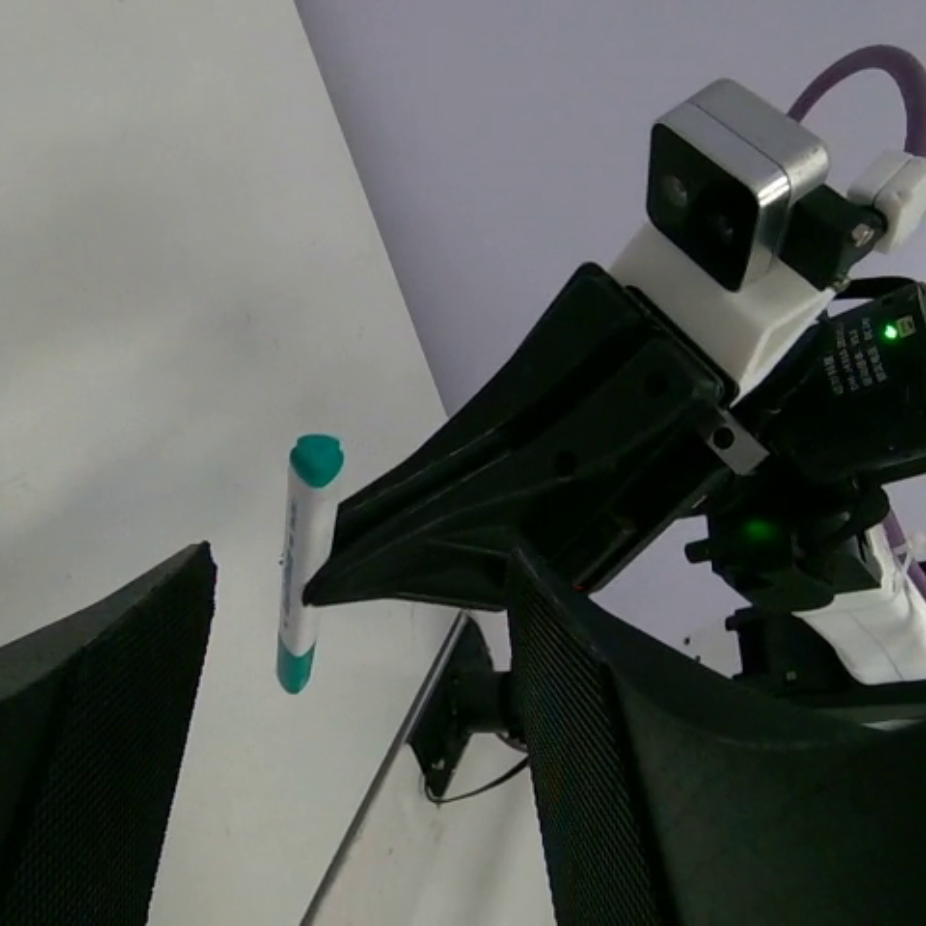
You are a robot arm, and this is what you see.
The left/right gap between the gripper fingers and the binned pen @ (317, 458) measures 0.010 m to the left.
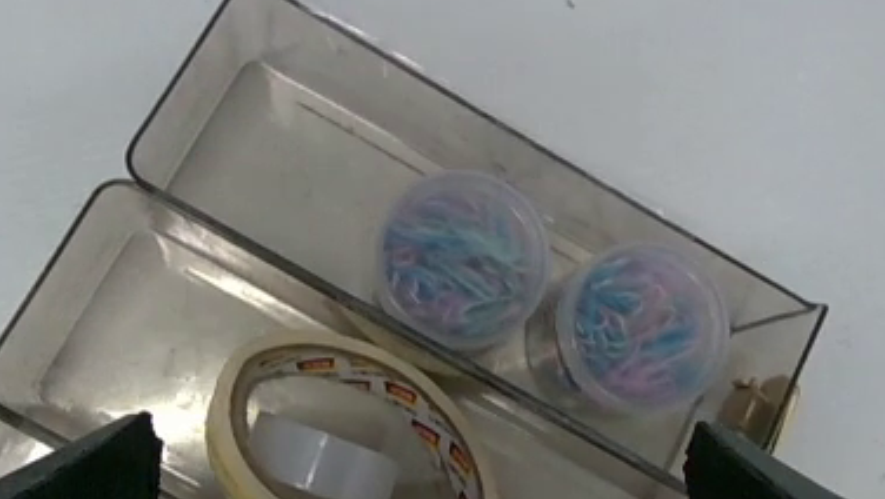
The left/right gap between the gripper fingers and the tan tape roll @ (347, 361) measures 0.034 m to the left.
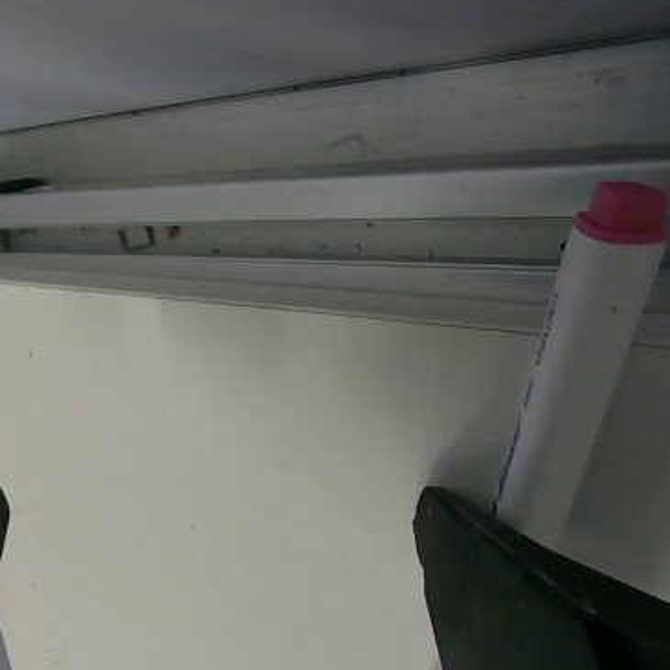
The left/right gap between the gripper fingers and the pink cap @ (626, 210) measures 0.058 m to the right.
